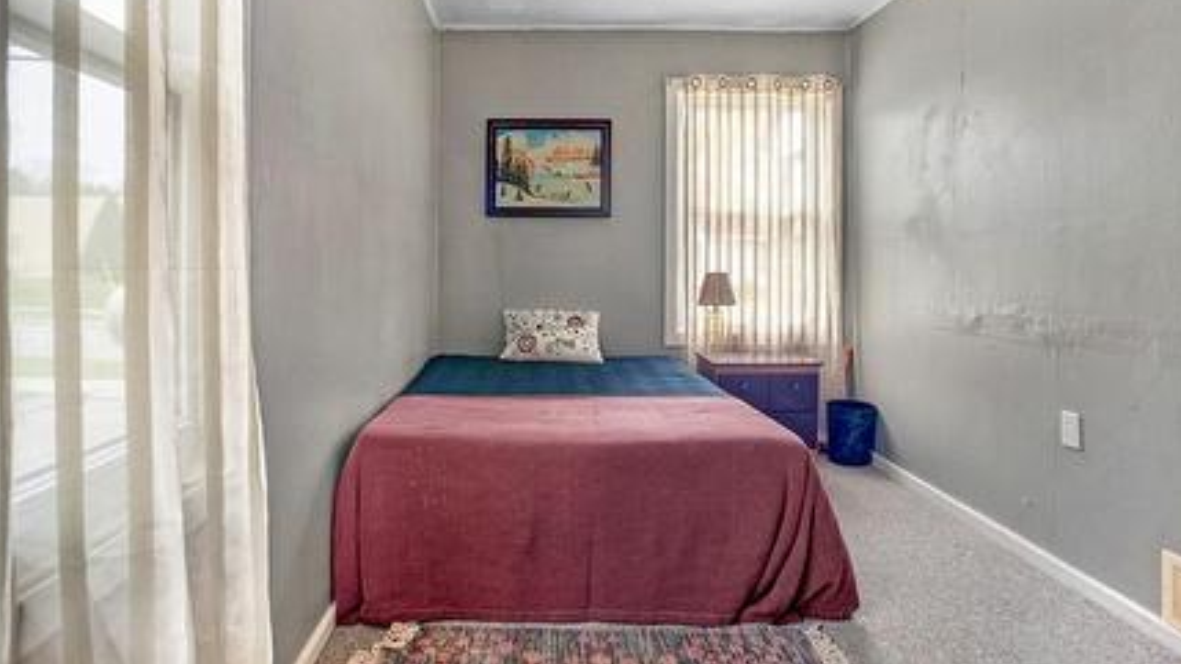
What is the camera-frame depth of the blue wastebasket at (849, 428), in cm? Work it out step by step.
Edge pixels: (852, 398), (852, 466)
True size across the view ≈ 37.6 cm
Size in pixels = 466 - 398 = 68 px
Focal length ≈ 660 px
Distance = focal length * true size / size in pixels = 660 * 37.6 / 68 = 364.9 cm
